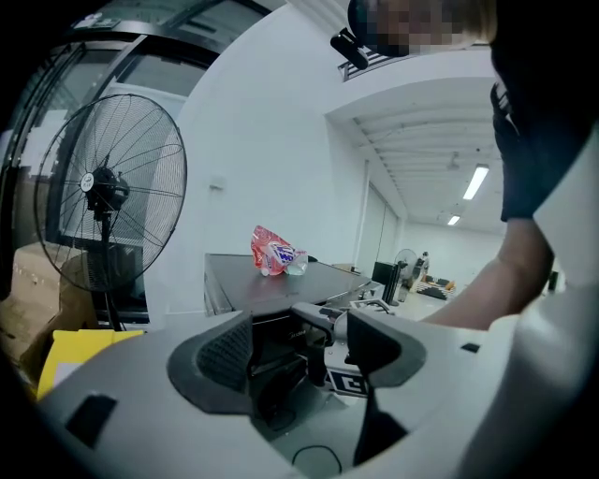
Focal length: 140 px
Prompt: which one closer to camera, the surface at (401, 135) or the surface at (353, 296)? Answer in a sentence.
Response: The surface at (353, 296) is closer.

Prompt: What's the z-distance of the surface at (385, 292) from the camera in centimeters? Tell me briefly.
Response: Approximately 214 cm.

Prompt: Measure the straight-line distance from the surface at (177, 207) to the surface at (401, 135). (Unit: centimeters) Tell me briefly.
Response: roughly 263 cm

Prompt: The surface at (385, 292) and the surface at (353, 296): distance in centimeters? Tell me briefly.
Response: Around 224 cm, point to point.

